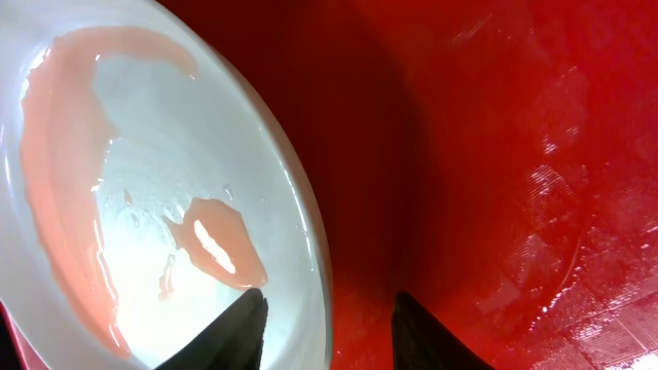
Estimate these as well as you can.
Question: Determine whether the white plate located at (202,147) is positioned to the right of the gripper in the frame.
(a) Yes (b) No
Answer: b

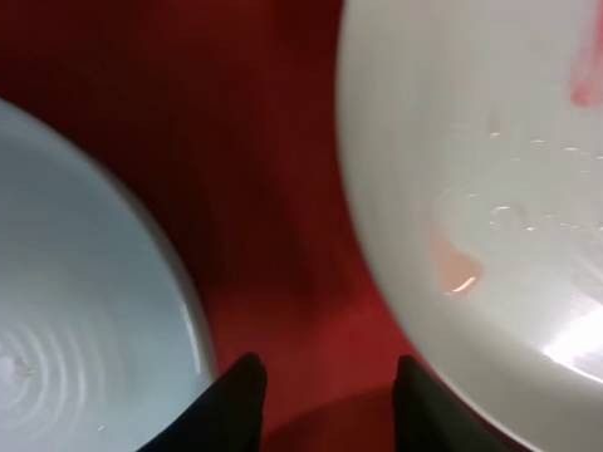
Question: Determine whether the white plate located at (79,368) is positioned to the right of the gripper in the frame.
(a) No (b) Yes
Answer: a

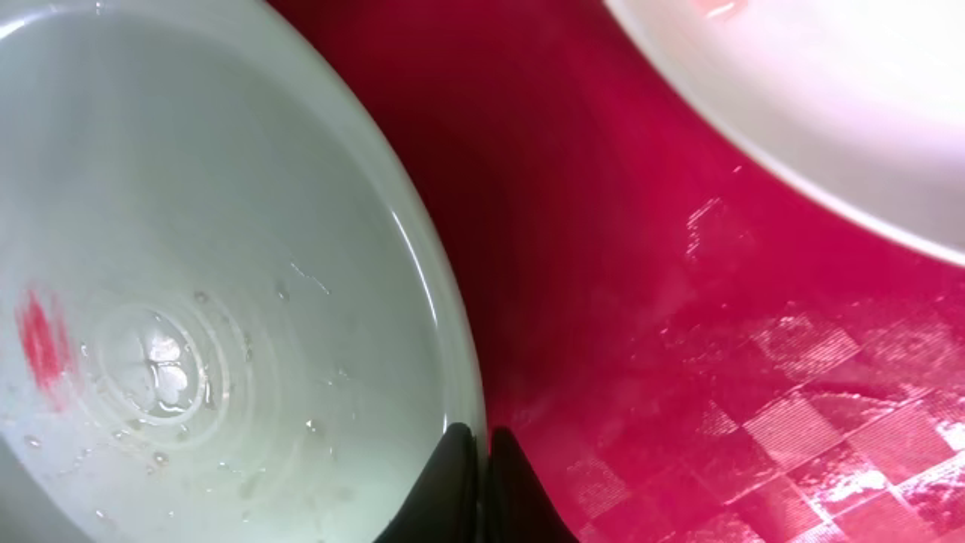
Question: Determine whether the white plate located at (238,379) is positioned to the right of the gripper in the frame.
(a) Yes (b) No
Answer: b

